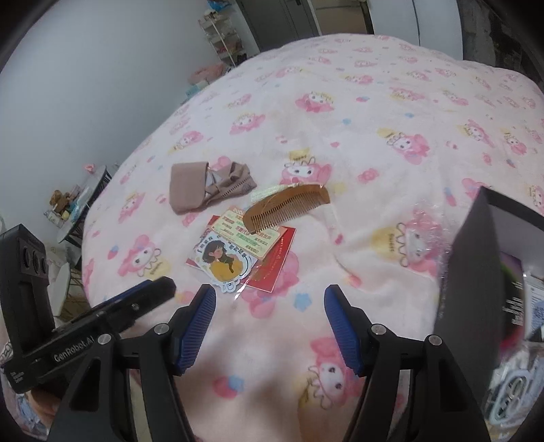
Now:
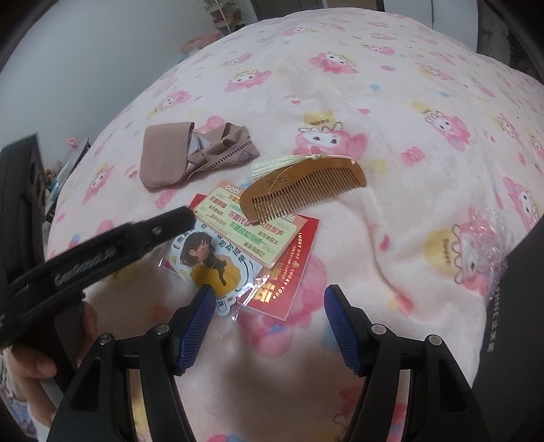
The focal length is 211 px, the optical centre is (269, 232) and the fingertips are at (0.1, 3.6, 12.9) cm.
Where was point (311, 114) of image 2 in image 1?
[294, 151]
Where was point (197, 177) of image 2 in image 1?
[213, 203]
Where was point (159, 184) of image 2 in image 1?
[185, 208]
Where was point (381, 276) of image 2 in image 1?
[337, 262]
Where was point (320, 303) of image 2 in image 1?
[294, 281]
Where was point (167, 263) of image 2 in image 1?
[192, 262]
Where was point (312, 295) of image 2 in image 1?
[289, 276]
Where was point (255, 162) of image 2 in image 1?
[253, 191]
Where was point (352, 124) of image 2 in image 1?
[322, 157]
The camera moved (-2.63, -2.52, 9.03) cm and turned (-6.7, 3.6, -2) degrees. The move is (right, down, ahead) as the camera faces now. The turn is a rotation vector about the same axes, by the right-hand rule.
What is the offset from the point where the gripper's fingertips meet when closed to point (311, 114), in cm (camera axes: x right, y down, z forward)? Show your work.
In image 1: (294, 151)
Lens distortion: too large to triangulate
Depth ≈ 23.1 cm
Right of the camera ≈ 5.3 cm
Down from the camera ≈ -15.0 cm
Offset = (right, down, depth) − fingertips = (5.3, -15.0, 23.1) − (0.1, 3.6, 12.9) = (5.2, -18.6, 10.2) cm
Between the fingers? no
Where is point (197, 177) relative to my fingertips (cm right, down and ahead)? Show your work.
In image 1: (213, 203)
Lens distortion: small
Without the rotation = (213, 203) rotated by (6.7, -3.6, 2) degrees = (199, 174)
Parallax in y = 174 − 177 = -3 px, too small to triangulate
Depth ≈ 22.8 cm
Right of the camera ≈ -8.3 cm
Down from the camera ≈ -6.3 cm
Offset = (right, down, depth) − fingertips = (-8.3, -6.3, 22.8) − (0.1, 3.6, 12.9) = (-8.4, -9.9, 9.9) cm
Between the fingers? no
